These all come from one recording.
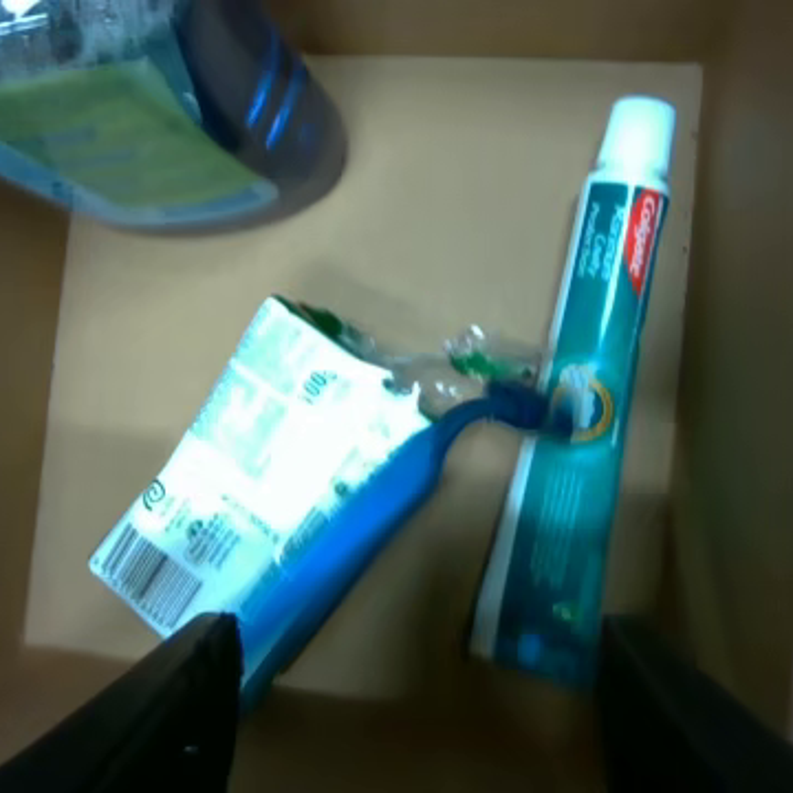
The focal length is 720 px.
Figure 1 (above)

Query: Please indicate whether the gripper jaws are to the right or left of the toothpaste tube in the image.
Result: Left.
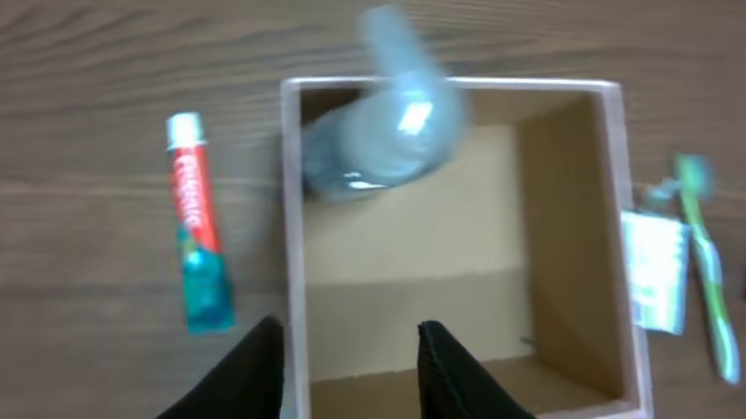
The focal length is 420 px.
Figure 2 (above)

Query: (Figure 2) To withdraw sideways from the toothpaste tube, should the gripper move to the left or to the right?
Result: Right.
